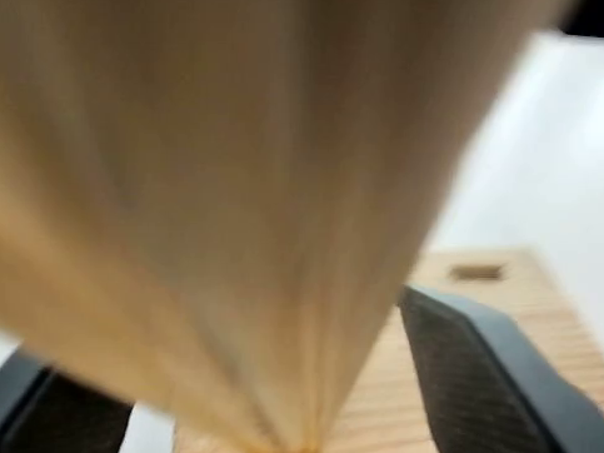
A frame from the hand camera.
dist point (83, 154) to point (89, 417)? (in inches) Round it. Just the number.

2

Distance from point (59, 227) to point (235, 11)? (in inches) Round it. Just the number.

2

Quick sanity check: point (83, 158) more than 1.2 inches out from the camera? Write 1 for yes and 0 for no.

1

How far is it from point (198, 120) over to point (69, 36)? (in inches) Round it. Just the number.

1

